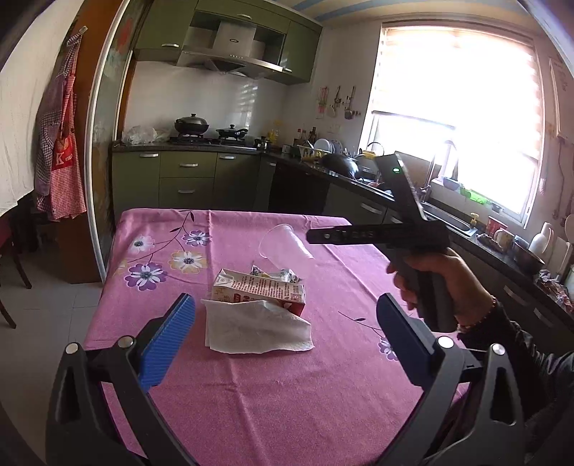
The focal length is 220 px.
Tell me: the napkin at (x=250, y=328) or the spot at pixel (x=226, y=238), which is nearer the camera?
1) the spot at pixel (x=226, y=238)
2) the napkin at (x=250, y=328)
2) the napkin at (x=250, y=328)
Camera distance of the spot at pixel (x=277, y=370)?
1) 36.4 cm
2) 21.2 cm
2) 21.2 cm
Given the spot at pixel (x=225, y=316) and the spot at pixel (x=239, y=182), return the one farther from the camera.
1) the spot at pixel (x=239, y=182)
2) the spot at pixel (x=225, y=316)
1) the spot at pixel (x=239, y=182)
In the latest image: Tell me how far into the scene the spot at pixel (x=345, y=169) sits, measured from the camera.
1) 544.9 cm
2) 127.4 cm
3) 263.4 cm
2) 127.4 cm
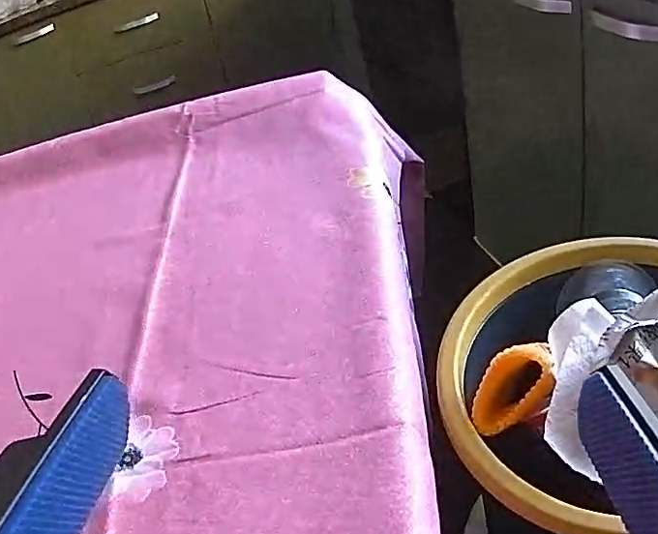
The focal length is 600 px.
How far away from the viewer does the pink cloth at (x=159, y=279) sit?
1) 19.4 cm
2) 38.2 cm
2) 38.2 cm
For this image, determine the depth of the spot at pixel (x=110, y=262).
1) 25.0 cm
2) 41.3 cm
2) 41.3 cm
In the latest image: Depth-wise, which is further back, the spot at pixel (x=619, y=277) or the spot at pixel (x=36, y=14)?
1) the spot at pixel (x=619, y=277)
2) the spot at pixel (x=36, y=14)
2) the spot at pixel (x=36, y=14)
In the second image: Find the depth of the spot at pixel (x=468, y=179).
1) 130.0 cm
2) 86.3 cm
1) 130.0 cm
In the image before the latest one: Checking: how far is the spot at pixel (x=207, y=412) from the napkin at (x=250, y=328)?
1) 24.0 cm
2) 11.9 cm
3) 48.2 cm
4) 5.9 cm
2) 11.9 cm
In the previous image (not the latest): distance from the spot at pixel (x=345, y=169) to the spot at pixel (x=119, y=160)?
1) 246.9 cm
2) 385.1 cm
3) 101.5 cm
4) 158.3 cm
4) 158.3 cm
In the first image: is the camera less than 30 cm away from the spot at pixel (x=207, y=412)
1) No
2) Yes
2) Yes
